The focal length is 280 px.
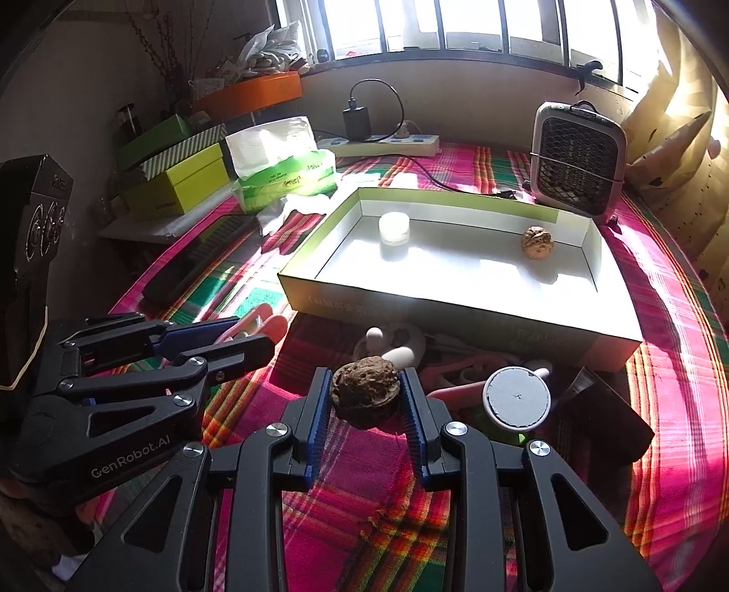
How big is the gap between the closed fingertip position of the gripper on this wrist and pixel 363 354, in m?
0.031

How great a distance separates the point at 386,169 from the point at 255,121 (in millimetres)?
373

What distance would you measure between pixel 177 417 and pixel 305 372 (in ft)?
0.339

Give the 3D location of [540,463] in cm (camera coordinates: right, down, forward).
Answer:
(4.9, 4.4, 5.7)

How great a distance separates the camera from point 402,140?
445 mm

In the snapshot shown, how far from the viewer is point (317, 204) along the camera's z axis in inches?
12.08

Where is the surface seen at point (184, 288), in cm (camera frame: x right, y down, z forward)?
(-18.8, -1.9, 25.4)

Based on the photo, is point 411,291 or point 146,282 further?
point 146,282

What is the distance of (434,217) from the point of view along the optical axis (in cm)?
26.3

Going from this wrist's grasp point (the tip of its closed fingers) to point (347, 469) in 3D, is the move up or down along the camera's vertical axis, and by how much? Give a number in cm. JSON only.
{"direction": "down", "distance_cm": 4.7}

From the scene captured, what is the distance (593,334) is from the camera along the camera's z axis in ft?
0.371

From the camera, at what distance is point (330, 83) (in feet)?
1.765

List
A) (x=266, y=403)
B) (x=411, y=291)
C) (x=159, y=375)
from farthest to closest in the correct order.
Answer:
(x=411, y=291) → (x=266, y=403) → (x=159, y=375)

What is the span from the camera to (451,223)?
10.19 inches

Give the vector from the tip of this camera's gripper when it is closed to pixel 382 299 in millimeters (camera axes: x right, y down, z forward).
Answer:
(11, -40, 32)

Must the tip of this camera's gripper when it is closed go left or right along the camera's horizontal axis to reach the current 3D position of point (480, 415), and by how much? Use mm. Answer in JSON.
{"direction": "right", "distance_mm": 61}

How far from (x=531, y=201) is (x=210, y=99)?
698mm

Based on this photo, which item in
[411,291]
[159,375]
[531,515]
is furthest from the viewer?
[411,291]

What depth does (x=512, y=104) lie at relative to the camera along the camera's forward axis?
41.7 cm

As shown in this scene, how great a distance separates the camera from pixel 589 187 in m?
0.214

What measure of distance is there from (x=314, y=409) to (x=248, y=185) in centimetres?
34.1

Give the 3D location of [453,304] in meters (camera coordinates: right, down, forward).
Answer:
(0.048, -0.001, 0.142)

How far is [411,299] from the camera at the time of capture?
0.499 feet

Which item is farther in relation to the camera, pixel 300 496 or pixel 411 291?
pixel 411 291

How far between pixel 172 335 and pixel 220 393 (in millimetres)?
62

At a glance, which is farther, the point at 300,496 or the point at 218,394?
the point at 218,394

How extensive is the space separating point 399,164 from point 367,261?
0.866 ft
